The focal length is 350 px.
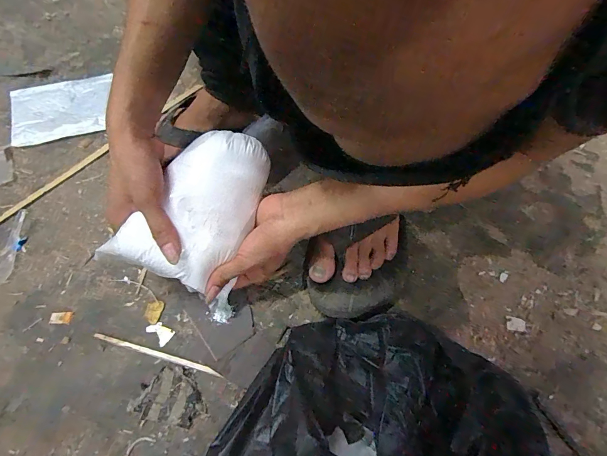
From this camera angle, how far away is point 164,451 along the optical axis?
33.8 cm

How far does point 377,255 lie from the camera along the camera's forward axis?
16.08 inches

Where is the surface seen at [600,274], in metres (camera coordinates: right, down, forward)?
(0.389, 0.062, 0.475)

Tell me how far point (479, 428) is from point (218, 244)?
27.7 centimetres

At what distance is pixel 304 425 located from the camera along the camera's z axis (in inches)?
9.85

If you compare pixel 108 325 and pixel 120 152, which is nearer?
pixel 120 152

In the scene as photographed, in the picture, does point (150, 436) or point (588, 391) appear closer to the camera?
point (150, 436)

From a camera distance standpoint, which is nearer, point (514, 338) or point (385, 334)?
point (385, 334)

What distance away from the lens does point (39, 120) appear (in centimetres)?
53.3

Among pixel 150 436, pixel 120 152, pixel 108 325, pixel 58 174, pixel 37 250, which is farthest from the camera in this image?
pixel 58 174

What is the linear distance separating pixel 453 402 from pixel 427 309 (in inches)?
4.77

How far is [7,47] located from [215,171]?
23.33 inches

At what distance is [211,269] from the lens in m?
0.36

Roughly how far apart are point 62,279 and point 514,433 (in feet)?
1.59

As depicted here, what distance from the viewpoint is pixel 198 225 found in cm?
34.3

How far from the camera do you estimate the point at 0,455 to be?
1.068 ft

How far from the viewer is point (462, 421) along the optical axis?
0.967ft

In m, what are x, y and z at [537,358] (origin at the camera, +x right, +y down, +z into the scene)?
(0.268, 0.151, 0.414)

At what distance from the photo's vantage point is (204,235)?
0.35 metres

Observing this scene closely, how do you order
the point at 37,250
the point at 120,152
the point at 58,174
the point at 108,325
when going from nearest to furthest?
the point at 120,152 < the point at 108,325 < the point at 37,250 < the point at 58,174

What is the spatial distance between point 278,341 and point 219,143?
22.6cm

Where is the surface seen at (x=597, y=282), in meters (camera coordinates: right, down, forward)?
(0.381, 0.071, 0.469)

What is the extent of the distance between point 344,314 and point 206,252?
160mm
